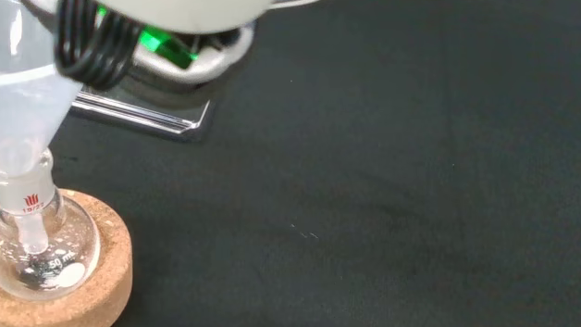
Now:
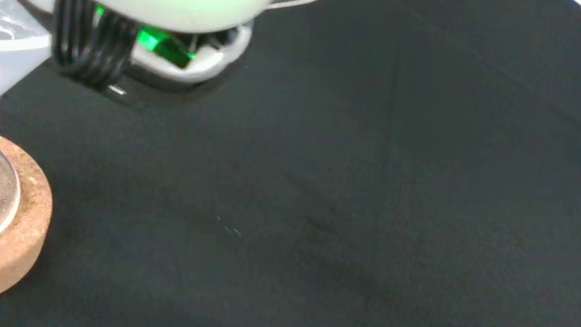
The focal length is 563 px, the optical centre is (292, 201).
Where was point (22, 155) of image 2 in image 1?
[96, 203]
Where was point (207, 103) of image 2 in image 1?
[260, 122]
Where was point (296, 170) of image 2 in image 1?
[361, 165]
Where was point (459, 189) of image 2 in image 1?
[542, 145]
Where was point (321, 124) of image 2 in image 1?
[377, 115]
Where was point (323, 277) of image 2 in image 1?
[412, 262]
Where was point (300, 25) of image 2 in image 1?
[336, 29]
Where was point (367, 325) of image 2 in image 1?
[471, 301]
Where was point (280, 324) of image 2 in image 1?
[377, 316]
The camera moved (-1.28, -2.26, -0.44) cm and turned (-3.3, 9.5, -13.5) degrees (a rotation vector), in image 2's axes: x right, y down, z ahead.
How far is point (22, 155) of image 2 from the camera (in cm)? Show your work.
Same point in image 1: (96, 203)
Lens distortion: small
Corrected for the turn = (96, 203) rotated by (3.3, -9.5, 13.5) degrees = (-7, 109)
Disparity in y = 109 - 155 = -46 px
Pixels from centre = 109 - 201 = -92 px
Depth = (focal length × move down - pixels from centre × move ahead) / disparity = (563 × (-2.26) - (-92) × (-0.44)) / (-46) = (-1272.38 - 40.48) / (-46) = -1312.86 / (-46) = 28.5 cm
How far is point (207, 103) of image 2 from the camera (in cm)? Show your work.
Same point in image 1: (260, 122)
Lens distortion: small
Corrected for the turn = (260, 122) rotated by (3.3, -9.5, 13.5) degrees = (189, 70)
Disparity in y = 70 - 103 = -33 px
Pixels from centre = 70 - 201 = -131 px
Depth = (focal length × move down - pixels from centre × move ahead) / disparity = (563 × (-2.26) - (-131) × (-0.44)) / (-33) = (-1272.38 - 57.64) / (-33) = -1330.02 / (-33) = 40.3 cm
